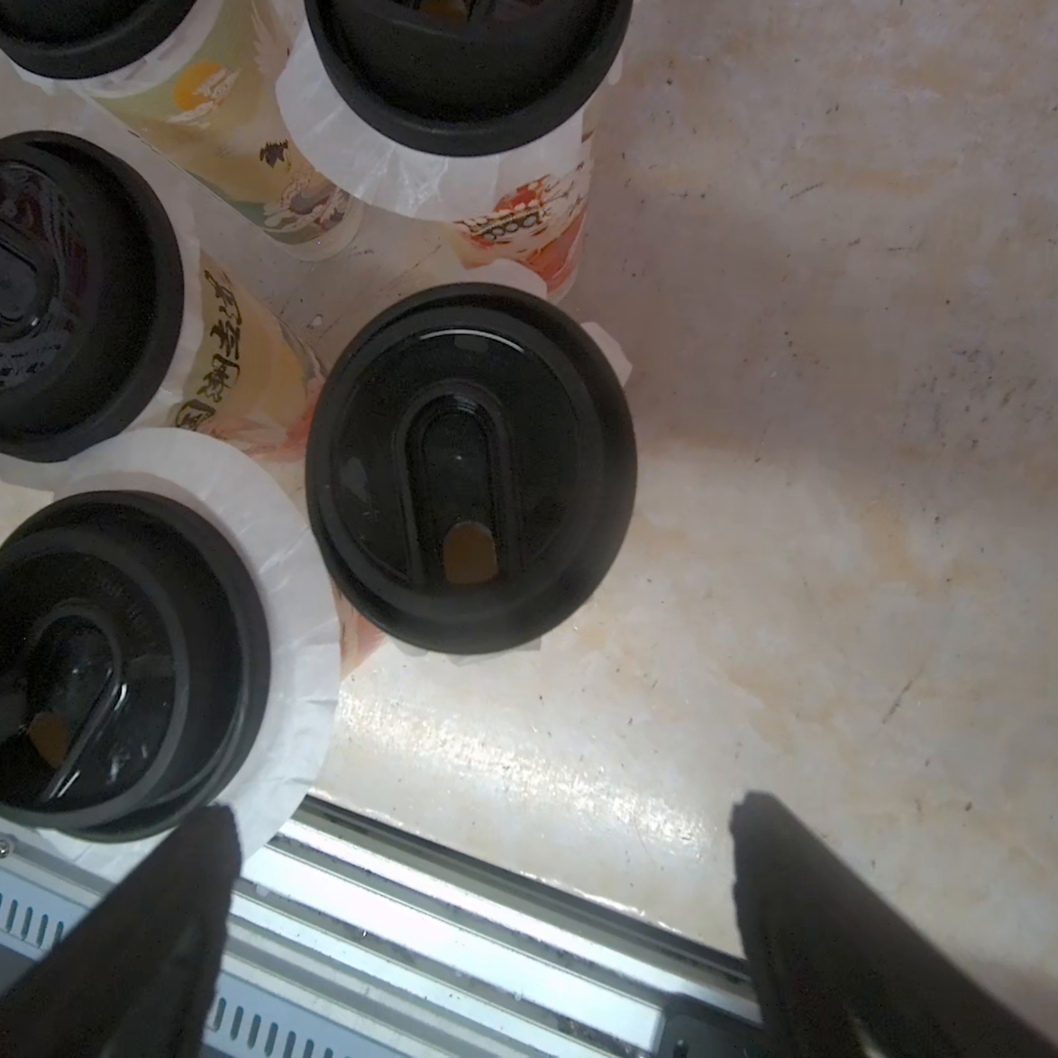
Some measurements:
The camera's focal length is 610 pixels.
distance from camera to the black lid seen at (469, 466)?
15.1 centimetres

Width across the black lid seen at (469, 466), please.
8.2 centimetres

